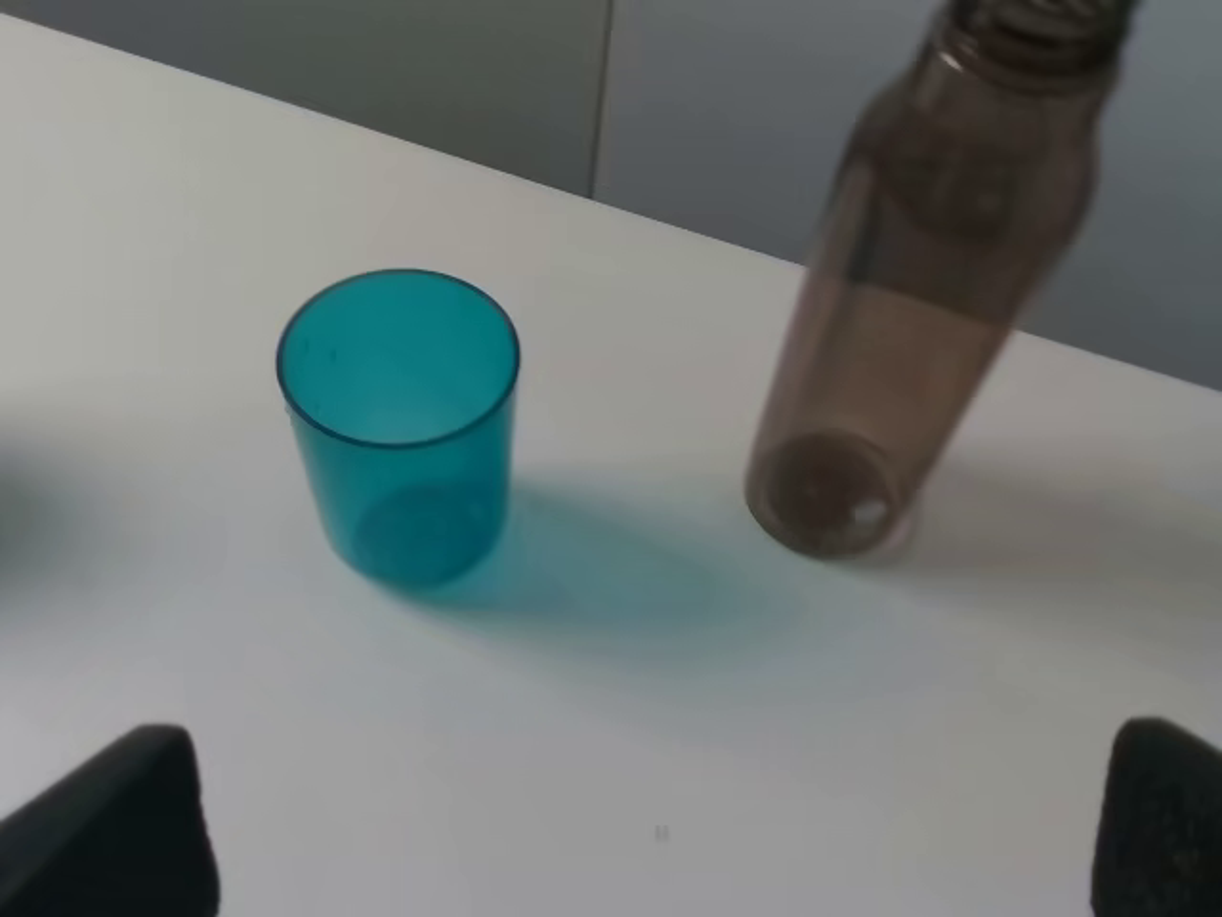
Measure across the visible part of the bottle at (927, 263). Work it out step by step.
Actual span ≈ 6.1 cm
Edges: (821, 228), (1029, 297)
Apparent span = √((1029 - 821)² + (297 - 228)²) = 219 px
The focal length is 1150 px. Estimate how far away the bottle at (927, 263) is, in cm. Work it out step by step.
Depth = focal length × actual span / apparent span = 1150 × 6.1 / 219 = 32.0 cm
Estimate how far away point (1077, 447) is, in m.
0.479
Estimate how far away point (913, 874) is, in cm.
37.1
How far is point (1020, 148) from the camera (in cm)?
28.6
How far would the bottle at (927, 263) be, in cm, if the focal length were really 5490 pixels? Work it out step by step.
Depth = focal length × actual span / apparent span = 5490 × 6.1 / 219 = 152.9 cm
